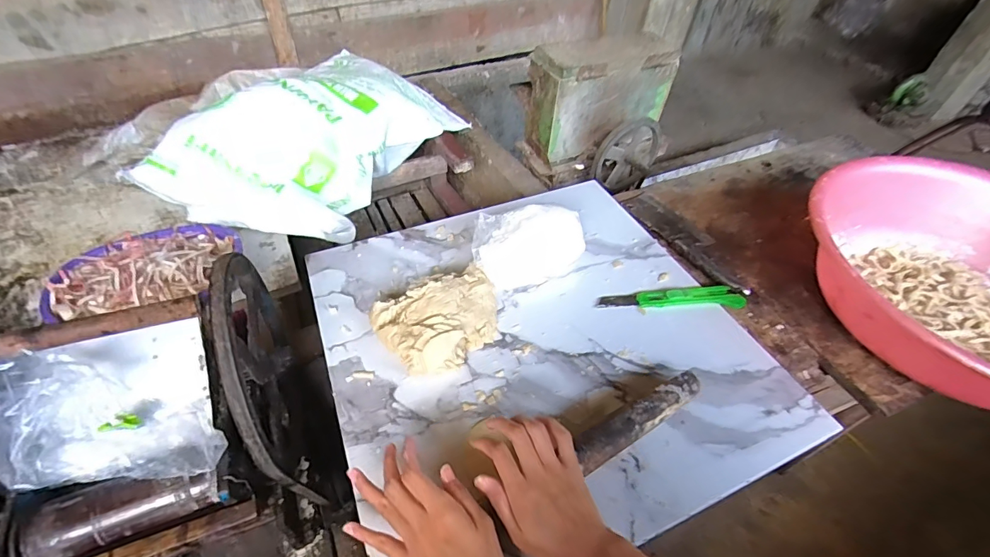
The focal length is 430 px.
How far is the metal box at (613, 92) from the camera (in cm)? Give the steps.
Opposite edges: (528, 73), (676, 73)
Physical size across the line of sight ≈ 37.4 cm
Size in pixels = 676 - 528 = 148 px
Distance from the camera = focal length * physical size / size in pixels = 430 * 37.4 / 148 = 108.7 cm
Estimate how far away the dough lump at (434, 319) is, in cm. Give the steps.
Opposite edges: (380, 340), (493, 285)
Physical size across the line of sight ≈ 15.3 cm
Size in pixels = sqrt((493 - 380)^2 + (340 - 285)^2) = 126 px
Distance from the camera = focal length * physical size / size in pixels = 430 * 15.3 / 126 = 52.2 cm
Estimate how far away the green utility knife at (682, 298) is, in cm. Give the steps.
Opposite edges: (599, 297), (747, 298)
Physical size across the line of sight ≈ 19.9 cm
Size in pixels = sqrt((747 - 599)^2 + (298 - 297)^2) = 148 px
Distance from the camera = focal length * physical size / size in pixels = 430 * 19.9 / 148 = 57.8 cm
